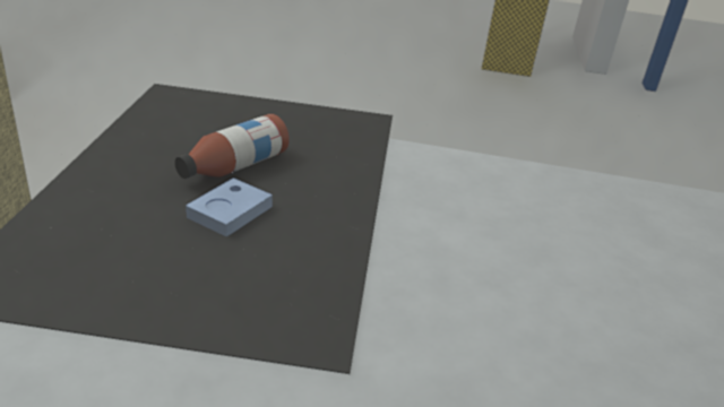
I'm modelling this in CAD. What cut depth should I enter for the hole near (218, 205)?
0.3 centimeters
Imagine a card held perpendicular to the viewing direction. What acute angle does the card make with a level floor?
58 degrees
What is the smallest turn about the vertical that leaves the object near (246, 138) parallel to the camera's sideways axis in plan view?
49 degrees
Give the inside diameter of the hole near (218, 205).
3.2 centimeters
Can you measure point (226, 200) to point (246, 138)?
11.2 centimeters
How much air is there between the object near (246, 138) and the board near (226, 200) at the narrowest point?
2.0 centimeters
